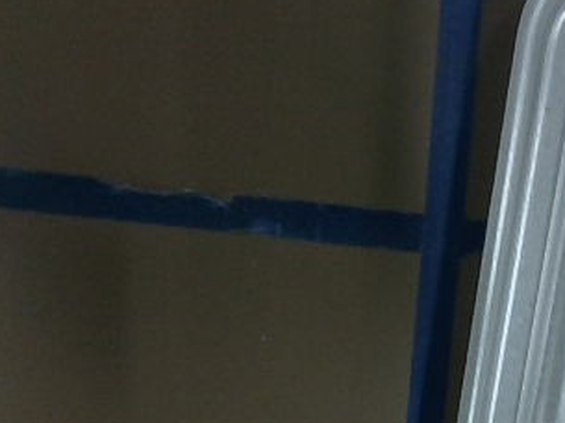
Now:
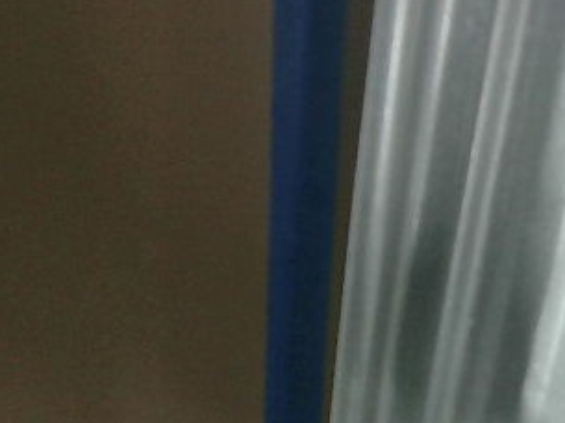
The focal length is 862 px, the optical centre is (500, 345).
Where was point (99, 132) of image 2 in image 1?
[313, 382]
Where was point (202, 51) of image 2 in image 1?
[374, 338]
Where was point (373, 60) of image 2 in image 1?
[467, 340]
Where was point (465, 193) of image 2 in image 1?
[518, 410]
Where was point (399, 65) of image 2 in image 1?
[481, 342]
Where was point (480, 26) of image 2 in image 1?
[525, 321]
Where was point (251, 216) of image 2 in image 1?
out of view
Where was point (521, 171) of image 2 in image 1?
[550, 397]
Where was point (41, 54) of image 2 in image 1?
[288, 343]
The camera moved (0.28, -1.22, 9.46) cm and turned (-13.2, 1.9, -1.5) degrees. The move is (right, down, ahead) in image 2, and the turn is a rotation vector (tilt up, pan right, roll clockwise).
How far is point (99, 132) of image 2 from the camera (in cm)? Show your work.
Match in image 1: (313, 382)
Lens distortion: small
With the camera's turn undone = (313, 382) rotated by (13.2, -1.9, 1.5) degrees = (281, 175)
Shift in x = 281 - 99 = 182 px
Pixels from centre = 281 - 500 = -219 px
Depth = (focal length * move right - pixels from centre * move ahead) / shift = (862 * 0.28 - (-219) * 9.46) / 182 = (241.36 - (-2071.74)) / 182 = 2313.1 / 182 = 12.7 cm
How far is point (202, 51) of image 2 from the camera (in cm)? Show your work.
Match in image 1: (374, 338)
Lens distortion: small
With the camera's turn undone = (374, 338) rotated by (13.2, -1.9, 1.5) degrees = (343, 131)
Shift in x = 343 - 202 = 141 px
Pixels from centre = 343 - 500 = -157 px
Depth = (focal length * move right - pixels from centre * move ahead) / shift = (862 * 0.28 - (-157) * 9.46) / 141 = (241.36 - (-1485.22)) / 141 = 1726.58 / 141 = 12.2 cm
